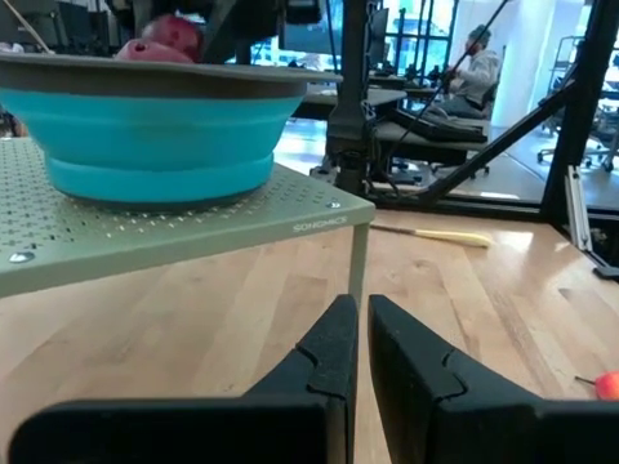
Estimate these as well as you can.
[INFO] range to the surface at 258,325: 16.0 inches
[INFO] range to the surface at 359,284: 12.0 inches
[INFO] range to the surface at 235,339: 15.1 inches
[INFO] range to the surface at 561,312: 17.9 inches
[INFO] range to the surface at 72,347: 14.3 inches
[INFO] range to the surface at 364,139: 28.6 inches
